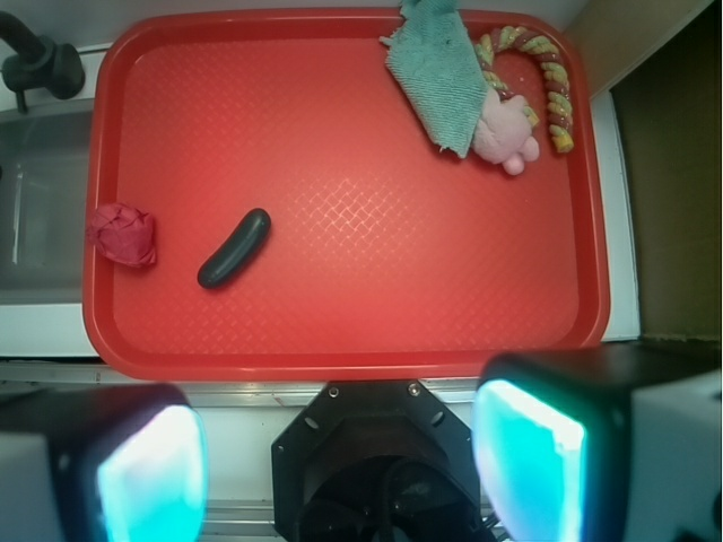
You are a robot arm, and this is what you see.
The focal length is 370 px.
Seen from the camera, the surface at [704, 102] lies at a depth of 233mm.
The distance from the surface at [153, 328] to the surface at [89, 191] is 124mm.
The surface at [153, 328] appears at a camera distance of 298mm.
